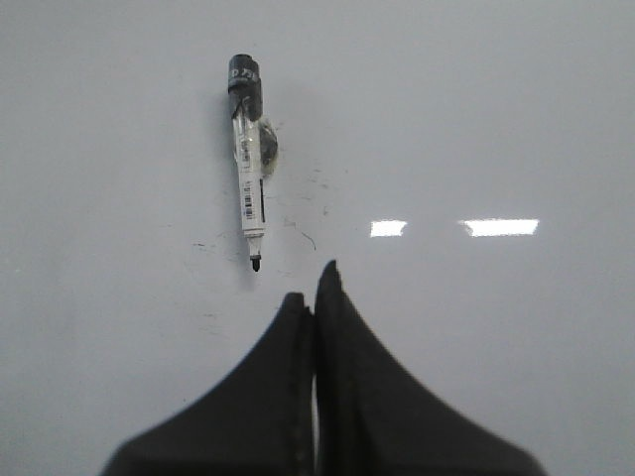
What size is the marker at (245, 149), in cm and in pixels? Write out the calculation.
Physical span ≈ 12.2 cm
Edge pixels: (244, 54), (248, 247)
Span in the image = √((248 - 244)² + (247 - 54)²) = 193 px
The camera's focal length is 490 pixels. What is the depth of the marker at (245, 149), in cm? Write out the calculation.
Depth = focal length · physical span / span in the image = 490 · 12.2 / 193 = 31.0 cm
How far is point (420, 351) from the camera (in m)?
0.314
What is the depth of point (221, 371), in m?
0.316
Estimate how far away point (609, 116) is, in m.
0.331
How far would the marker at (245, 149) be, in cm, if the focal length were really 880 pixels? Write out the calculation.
Depth = focal length · physical span / span in the image = 880 · 12.2 / 193 = 55.6 cm
